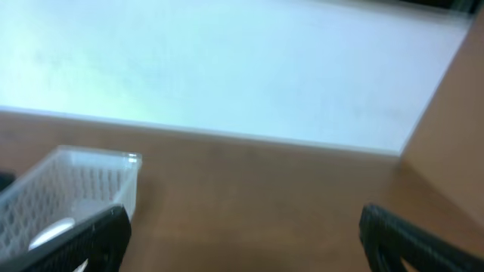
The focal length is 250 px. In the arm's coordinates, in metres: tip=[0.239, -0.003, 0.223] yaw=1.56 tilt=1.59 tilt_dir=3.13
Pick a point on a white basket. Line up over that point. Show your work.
White basket: pixel (81, 180)
Going straight down, the gripper lands: below the image
Error right in the image: about -0.223 m
Error up in the image: about 0.236 m
Image right, in the arm's axes = (cos(yaw), sin(yaw)) = (cos(1.56), sin(1.56)) = (0.011, 1.000)
Image up, in the arm's axes = (-sin(yaw), cos(yaw)) = (-1.000, 0.011)
Move = error right * image right + error up * image up = -0.223 * (0.011, 1.000) + 0.236 * (-1.000, 0.011) = (-0.238, -0.220) m
Goal = tip + move = (0.239, -0.003) + (-0.238, -0.220) = (0.001, -0.223) m
Length of the move = sqrt((-0.238)^2 + (-0.220)^2) = 0.324 m
Lined up before moving (within 0.02 m)? 0.324 >= 0.02, so no
